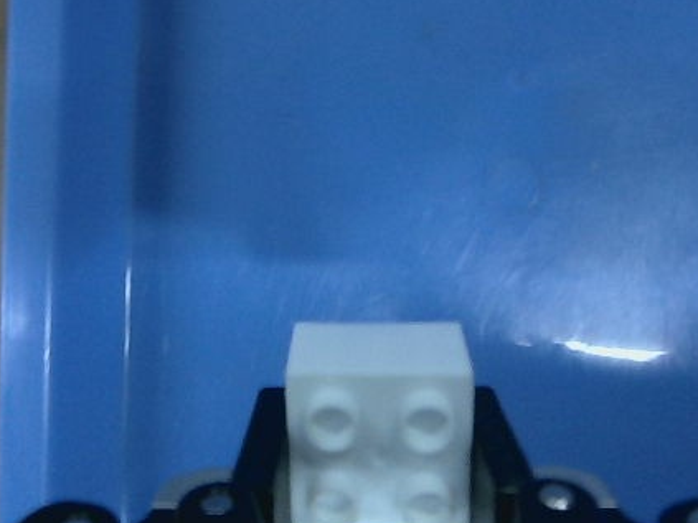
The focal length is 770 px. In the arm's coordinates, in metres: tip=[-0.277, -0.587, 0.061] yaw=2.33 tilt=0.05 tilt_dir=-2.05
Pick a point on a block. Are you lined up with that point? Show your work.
Block: at (380, 395)
Where the gripper would land: (380, 425)
Offset right in the picture ≈ -0.002 m
Offset up in the picture ≈ 0.018 m
Picture right, in the arm's axes = (cos(yaw), sin(yaw)) = (cos(2.33), sin(2.33)) = (-0.688, 0.725)
Picture up, in the arm's axes = (-sin(yaw), cos(yaw)) = (-0.725, -0.688)
Move = offset right × picture right + offset up × picture up = -0.002 × (-0.688, 0.725) + 0.018 × (-0.725, -0.688) = (-0.012, -0.014) m
Target = tip + move = (-0.277, -0.587) + (-0.012, -0.014) = (-0.289, -0.601) m
Distance to move = √((-0.012)² + (-0.014)²) = 0.018 m
Lined up (within 0.02 m)? 0.018 < 0.02, so yes
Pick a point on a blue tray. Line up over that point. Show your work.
Blue tray: at (388, 37)
Where the gripper would land: (380, 425)
Offset right in the picture ≈ 0.006 m
Offset up in the picture ≈ 0.085 m
Picture right, in the arm's axes = (cos(yaw), sin(yaw)) = (cos(2.33), sin(2.33)) = (-0.688, 0.725)
Picture up, in the arm's axes = (-sin(yaw), cos(yaw)) = (-0.725, -0.688)
Move = offset right × picture right + offset up × picture up = 0.006 × (-0.688, 0.725) + 0.085 × (-0.725, -0.688) = (-0.066, -0.054) m
Target = tip + move = (-0.277, -0.587) + (-0.066, -0.054) = (-0.343, -0.641) m
Distance to move = √((-0.066)² + (-0.054)²) = 0.085 m
Lined up before moving (within 0.02 m)? 0.085 ≥ 0.02, so no
